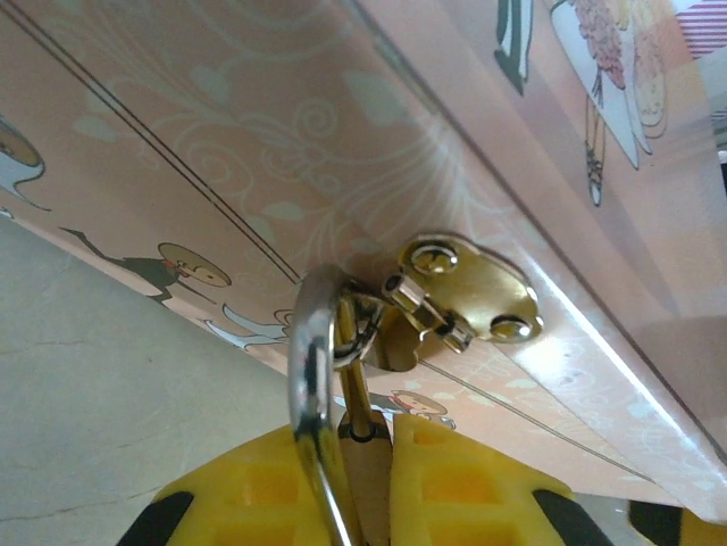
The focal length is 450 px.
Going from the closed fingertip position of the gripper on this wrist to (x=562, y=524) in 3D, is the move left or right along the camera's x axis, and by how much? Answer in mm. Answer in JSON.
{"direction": "right", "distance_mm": 25}

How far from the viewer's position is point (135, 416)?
0.104 meters

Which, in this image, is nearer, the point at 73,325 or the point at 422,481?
the point at 422,481

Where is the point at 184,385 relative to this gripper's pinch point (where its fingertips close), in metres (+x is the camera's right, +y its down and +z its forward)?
(-0.045, -0.007, 0.020)

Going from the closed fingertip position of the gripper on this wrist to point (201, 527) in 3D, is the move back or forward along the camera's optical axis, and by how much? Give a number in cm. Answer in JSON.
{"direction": "back", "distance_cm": 3.5}

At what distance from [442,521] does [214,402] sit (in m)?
0.078

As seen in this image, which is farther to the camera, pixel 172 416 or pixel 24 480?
pixel 172 416

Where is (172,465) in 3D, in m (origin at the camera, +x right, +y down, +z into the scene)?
(-0.045, 0.046, 0.108)

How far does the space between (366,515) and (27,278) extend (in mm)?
85

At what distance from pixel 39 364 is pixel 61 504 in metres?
0.030

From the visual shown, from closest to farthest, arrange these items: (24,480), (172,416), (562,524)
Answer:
(562,524), (24,480), (172,416)

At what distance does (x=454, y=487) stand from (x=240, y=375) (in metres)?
0.074

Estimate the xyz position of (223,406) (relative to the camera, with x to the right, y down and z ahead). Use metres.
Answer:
(-0.036, 0.035, 0.118)

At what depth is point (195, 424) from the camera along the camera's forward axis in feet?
0.370

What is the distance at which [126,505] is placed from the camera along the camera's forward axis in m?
0.100

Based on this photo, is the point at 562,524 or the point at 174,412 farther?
the point at 174,412

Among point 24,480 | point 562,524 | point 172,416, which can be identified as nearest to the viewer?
point 562,524

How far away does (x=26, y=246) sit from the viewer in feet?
0.314

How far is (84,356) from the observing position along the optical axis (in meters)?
0.099

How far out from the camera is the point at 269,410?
12.7 centimetres

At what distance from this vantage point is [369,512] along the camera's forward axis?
0.068 m

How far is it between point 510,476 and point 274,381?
7.8 centimetres

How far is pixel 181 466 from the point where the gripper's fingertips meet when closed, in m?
0.048

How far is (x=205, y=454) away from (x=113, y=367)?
0.032 m

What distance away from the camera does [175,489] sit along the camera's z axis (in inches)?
2.52

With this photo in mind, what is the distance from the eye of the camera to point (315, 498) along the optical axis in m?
0.061

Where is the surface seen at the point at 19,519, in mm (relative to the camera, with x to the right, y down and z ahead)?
(-67, 48, 88)
